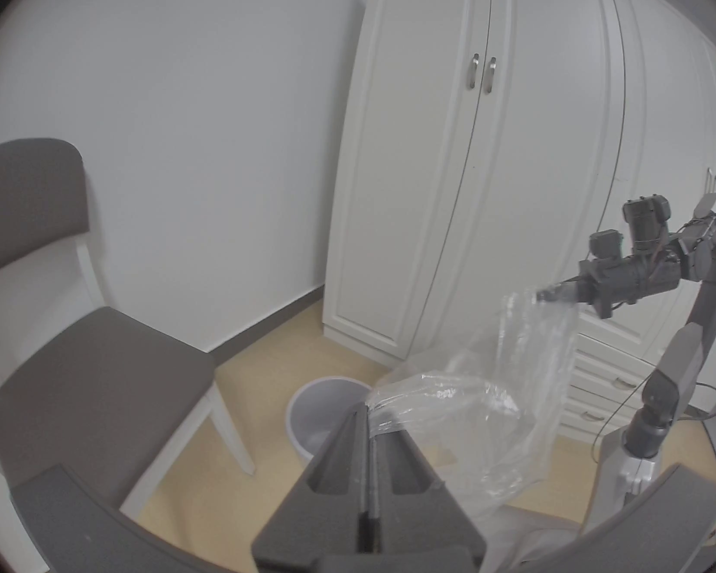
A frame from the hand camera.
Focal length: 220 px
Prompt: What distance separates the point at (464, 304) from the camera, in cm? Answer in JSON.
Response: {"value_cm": 65.2}

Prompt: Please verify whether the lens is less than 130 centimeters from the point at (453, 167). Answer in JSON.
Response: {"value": true}

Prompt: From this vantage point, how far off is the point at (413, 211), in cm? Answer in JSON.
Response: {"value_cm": 63.4}

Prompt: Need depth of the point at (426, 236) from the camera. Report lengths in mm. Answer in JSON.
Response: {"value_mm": 641}

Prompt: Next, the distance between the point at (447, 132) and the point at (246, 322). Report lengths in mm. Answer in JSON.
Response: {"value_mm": 957}

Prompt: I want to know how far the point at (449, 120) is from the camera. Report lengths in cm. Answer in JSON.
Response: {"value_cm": 49.3}

